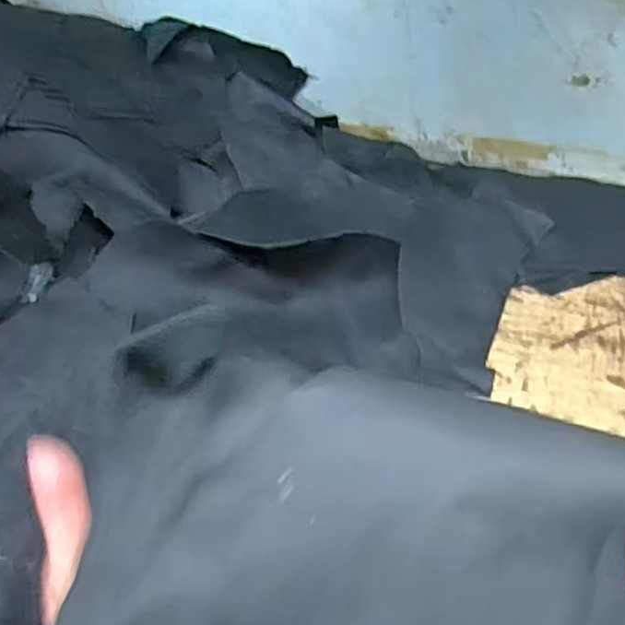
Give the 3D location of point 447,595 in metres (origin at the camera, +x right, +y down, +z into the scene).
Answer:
(0.037, 0.076, 0.193)

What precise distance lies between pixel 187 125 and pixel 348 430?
0.514 meters

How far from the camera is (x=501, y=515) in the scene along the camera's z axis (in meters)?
0.200

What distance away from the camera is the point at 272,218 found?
594 millimetres

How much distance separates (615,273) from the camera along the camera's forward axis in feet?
1.934

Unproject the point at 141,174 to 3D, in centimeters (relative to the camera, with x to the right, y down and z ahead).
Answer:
(-16.2, -13.2, 62.1)

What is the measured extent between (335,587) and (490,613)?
0.141 ft

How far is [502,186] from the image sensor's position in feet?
2.084

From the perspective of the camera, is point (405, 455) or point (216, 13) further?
point (216, 13)

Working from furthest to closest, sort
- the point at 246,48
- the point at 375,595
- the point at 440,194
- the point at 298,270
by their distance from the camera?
the point at 246,48 → the point at 440,194 → the point at 298,270 → the point at 375,595

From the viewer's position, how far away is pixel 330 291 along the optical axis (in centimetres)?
56.9

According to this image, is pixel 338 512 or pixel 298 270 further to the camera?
pixel 298 270

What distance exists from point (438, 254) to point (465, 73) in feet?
0.681

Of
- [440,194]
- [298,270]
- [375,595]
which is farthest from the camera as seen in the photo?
[440,194]

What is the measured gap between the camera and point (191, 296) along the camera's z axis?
528 millimetres

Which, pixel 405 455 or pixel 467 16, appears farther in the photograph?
pixel 467 16

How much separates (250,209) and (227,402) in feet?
1.348

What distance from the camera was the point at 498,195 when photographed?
0.629 meters

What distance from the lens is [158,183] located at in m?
0.628

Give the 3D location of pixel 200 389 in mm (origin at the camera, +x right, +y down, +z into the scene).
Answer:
(-36, 24, 221)

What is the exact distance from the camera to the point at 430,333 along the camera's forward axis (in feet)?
1.825

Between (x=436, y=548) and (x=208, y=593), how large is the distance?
66 mm

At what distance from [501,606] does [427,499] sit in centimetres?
3.3
